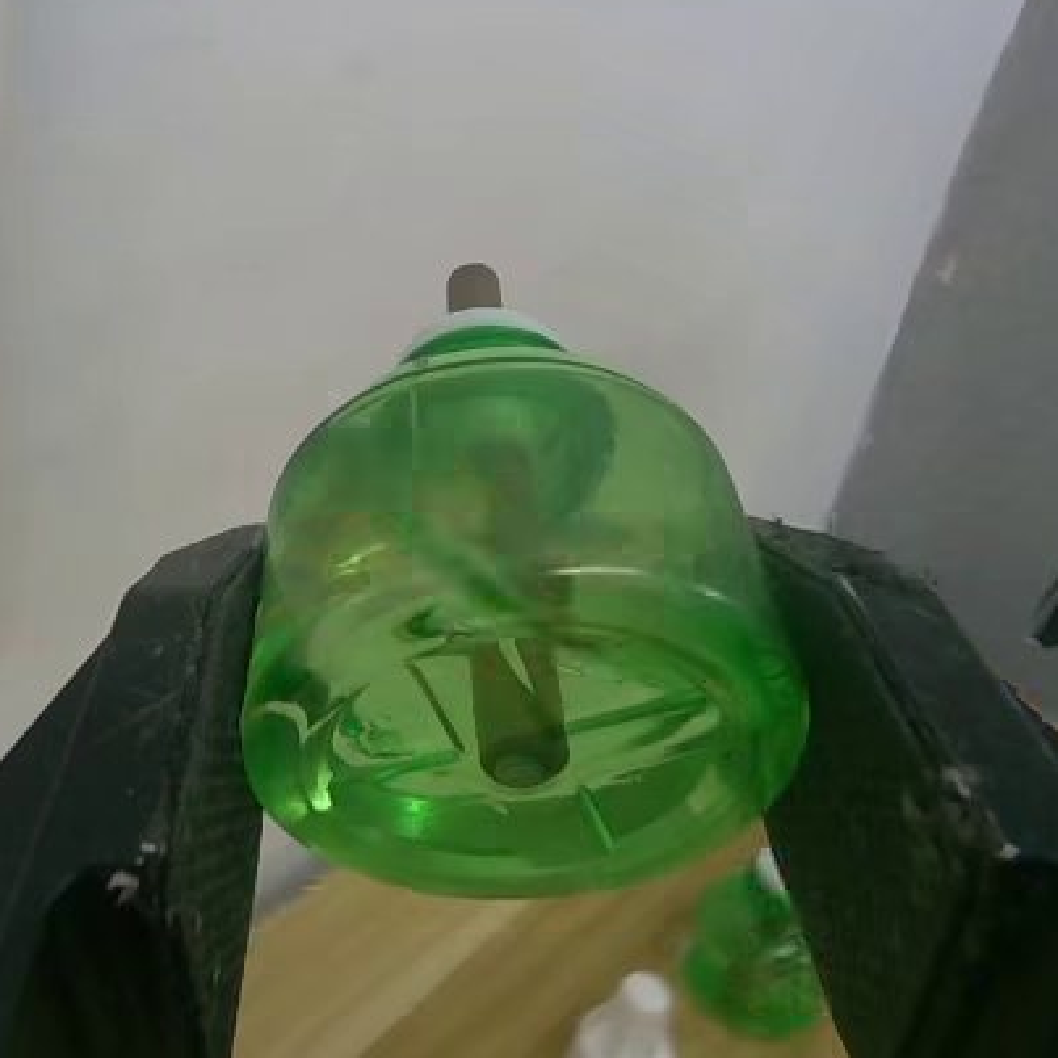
The breadth of the bottle at (526,686) is about 4.8 centimetres.
